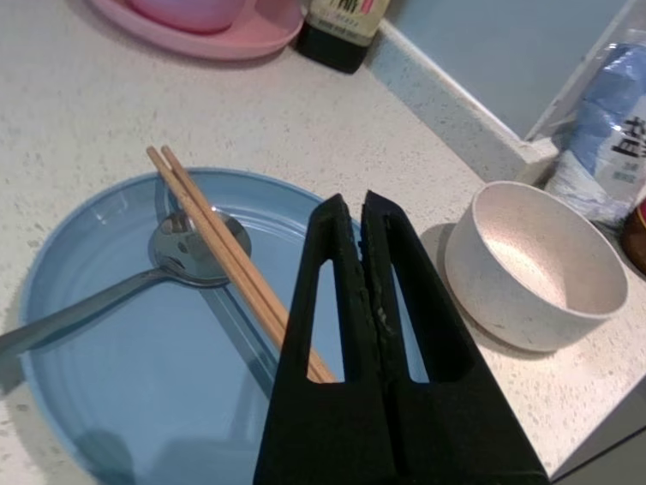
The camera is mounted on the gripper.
### The bowl at column 533, row 266 less wide than 5 inches?
(1) No
(2) Yes
(2) Yes

### Tell me the distance from the viewpoint to the bowl at column 533, row 266.
(1) 15.9 inches
(2) 22.7 inches
(1) 15.9 inches

### Find the depth of the blue plate.
(1) 19.8 inches
(2) 28.3 inches
(3) 9.6 inches
(4) 13.8 inches
(3) 9.6 inches

